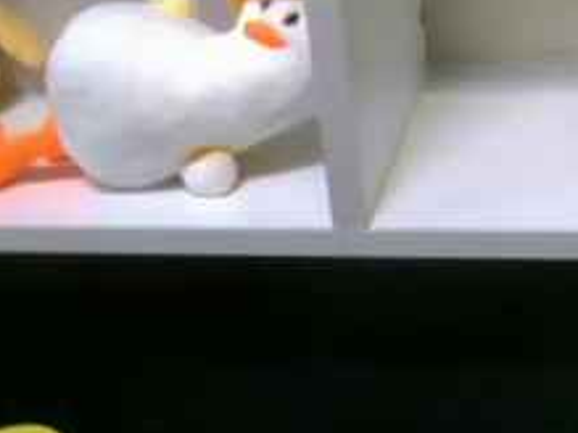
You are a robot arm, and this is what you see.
> Is point (339, 112) more remote from the camera than point (389, 392)?
no
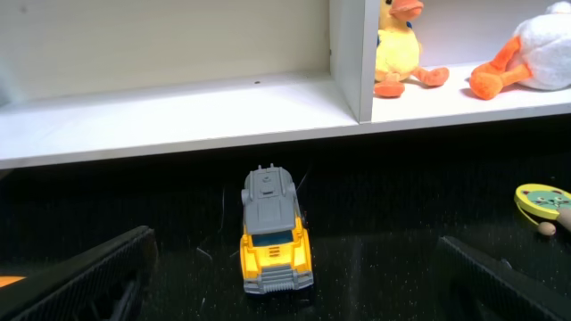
> Is point (262, 204) more remote from the camera than point (167, 39)?
no
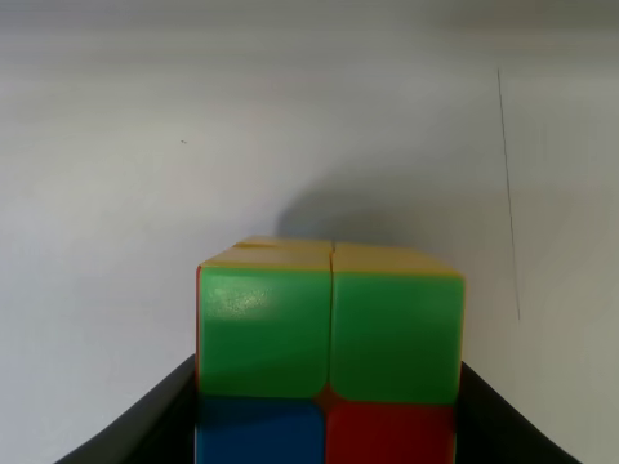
> Is point (502, 445) more remote from the camera than point (204, 114)?
no
